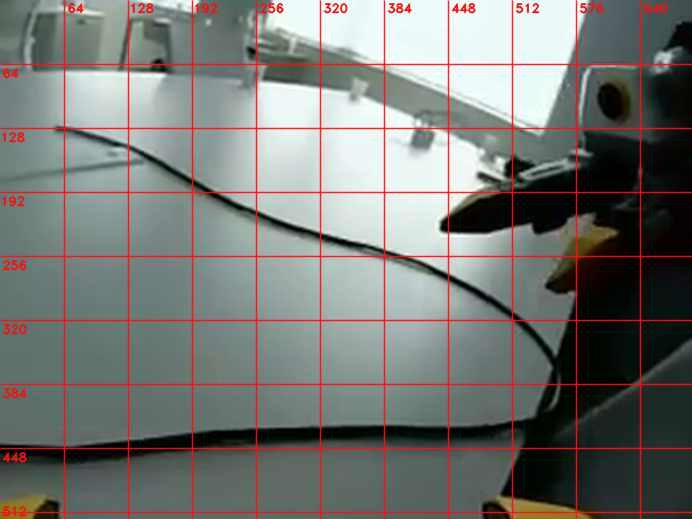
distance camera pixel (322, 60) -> 2.992 m
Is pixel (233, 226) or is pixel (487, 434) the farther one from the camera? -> pixel (233, 226)
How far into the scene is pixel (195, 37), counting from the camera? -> 1.532 m
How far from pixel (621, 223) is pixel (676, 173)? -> 0.057 m
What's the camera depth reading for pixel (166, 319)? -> 0.370 m
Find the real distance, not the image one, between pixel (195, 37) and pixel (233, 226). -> 1.259 m
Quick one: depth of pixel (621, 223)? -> 0.273 m
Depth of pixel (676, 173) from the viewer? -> 0.271 m
